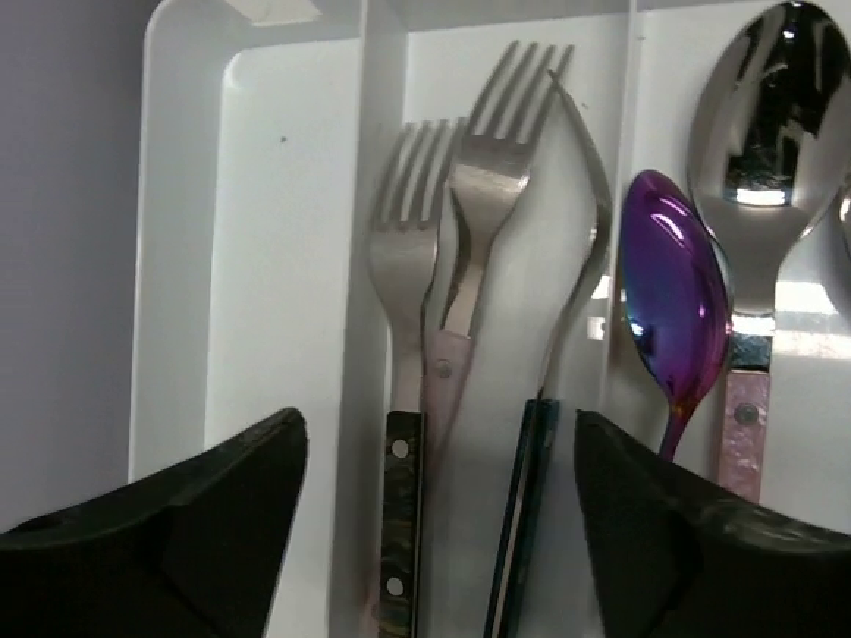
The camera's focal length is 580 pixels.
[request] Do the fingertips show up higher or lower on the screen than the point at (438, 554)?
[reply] higher
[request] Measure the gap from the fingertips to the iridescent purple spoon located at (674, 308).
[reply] roughly 72 millimeters
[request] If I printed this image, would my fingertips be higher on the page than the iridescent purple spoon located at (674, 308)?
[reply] no
